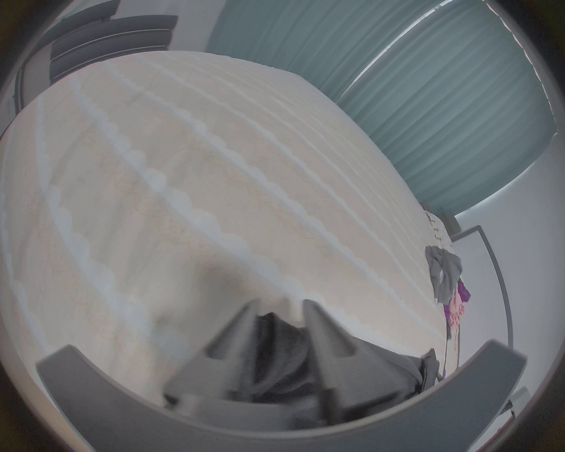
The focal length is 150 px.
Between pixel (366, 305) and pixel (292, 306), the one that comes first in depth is pixel (292, 306).
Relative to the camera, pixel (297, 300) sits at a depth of 0.121 m.
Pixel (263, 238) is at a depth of 0.129 m.
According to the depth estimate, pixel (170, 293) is 0.076 m from the camera.
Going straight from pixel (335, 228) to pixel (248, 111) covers 0.223 m.
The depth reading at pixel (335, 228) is 0.188 m.
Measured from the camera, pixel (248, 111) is 0.206 m away.
